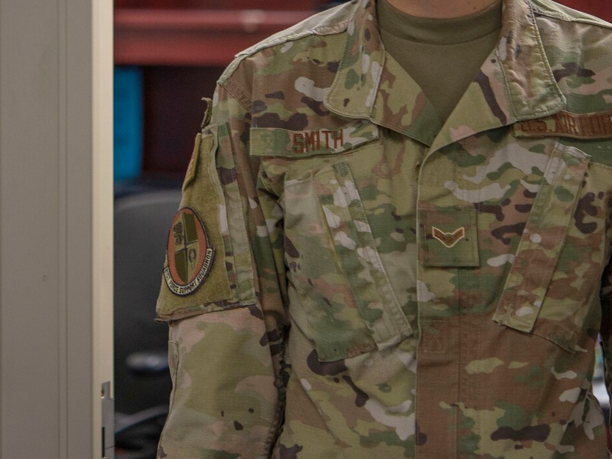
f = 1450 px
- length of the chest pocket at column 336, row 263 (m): 0.17
